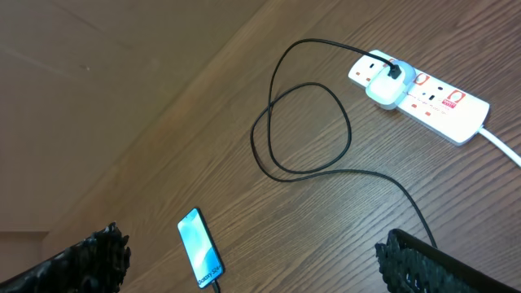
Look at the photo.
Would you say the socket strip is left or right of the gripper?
Right.

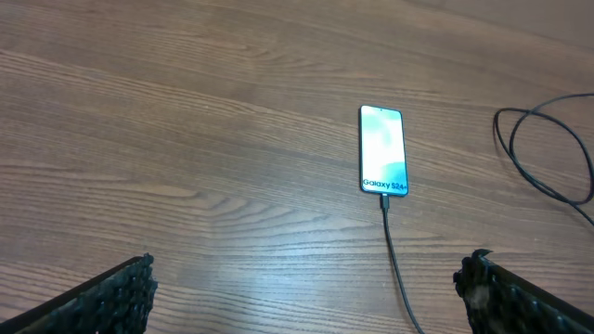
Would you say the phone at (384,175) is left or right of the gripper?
Right.

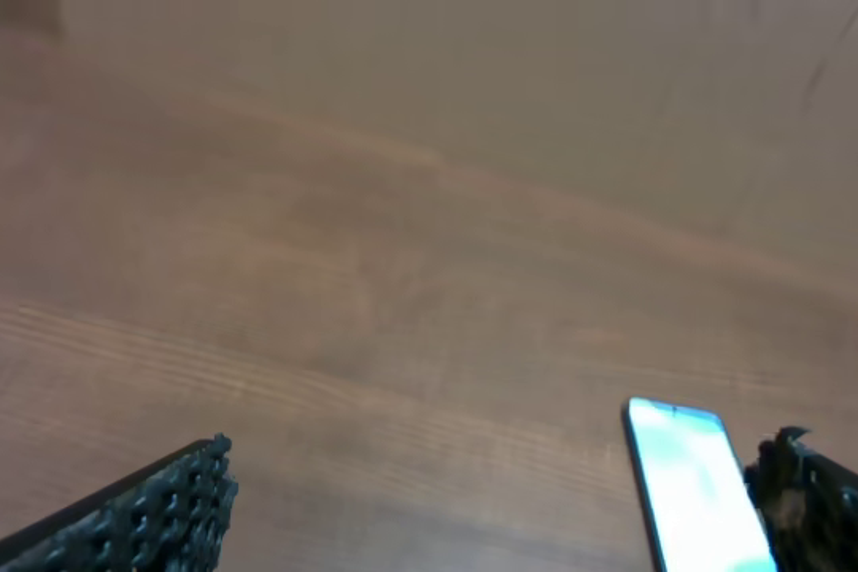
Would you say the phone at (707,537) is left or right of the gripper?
Right.

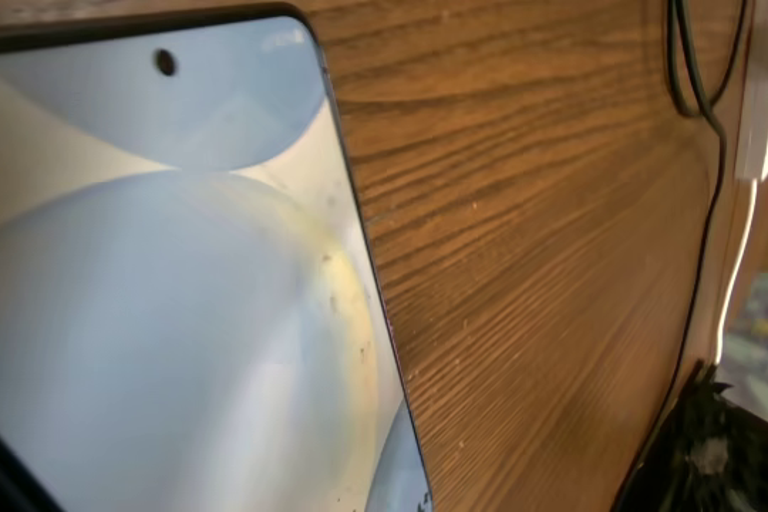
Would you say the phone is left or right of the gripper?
Left.

